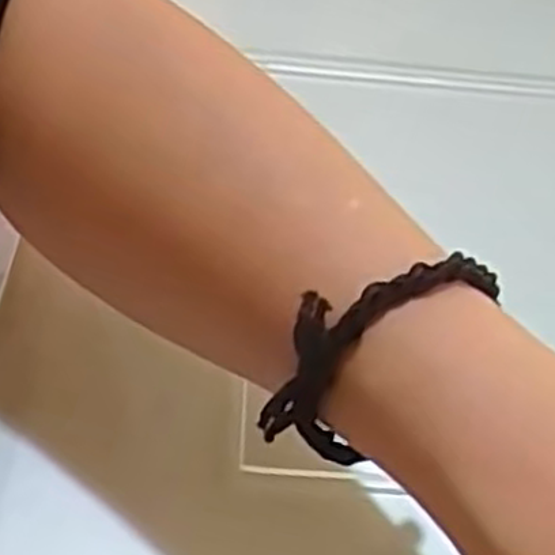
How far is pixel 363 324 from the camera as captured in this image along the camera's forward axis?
0.682 ft

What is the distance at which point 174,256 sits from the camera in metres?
0.240

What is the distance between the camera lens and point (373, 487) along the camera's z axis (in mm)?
288

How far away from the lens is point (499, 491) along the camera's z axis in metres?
0.190

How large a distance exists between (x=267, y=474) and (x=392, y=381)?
0.094 meters

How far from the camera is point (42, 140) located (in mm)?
256

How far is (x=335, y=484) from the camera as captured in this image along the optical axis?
0.287 meters

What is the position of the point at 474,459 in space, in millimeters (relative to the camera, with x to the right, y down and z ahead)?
(39, 36, 193)

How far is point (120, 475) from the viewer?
29.3 centimetres

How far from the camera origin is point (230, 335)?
245 millimetres

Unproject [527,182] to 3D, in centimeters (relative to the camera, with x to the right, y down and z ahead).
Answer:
(12.1, -4.5, 48.0)

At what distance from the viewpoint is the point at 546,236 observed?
1.630ft

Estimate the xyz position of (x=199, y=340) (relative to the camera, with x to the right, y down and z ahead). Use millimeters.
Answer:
(-21, 17, 265)
